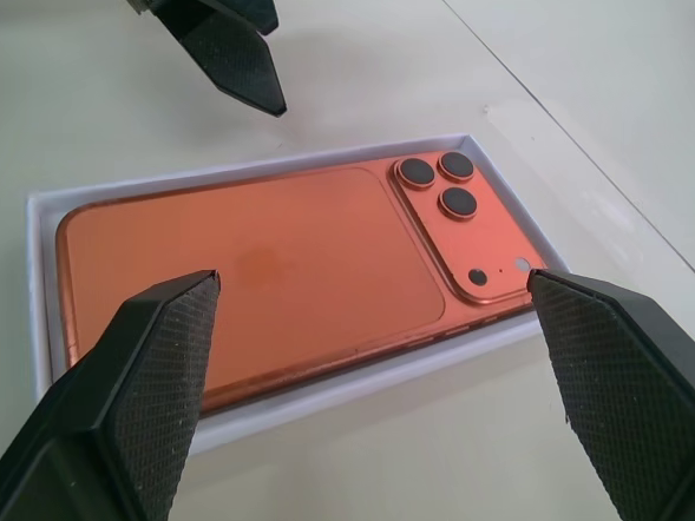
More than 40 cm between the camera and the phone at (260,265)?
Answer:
No.
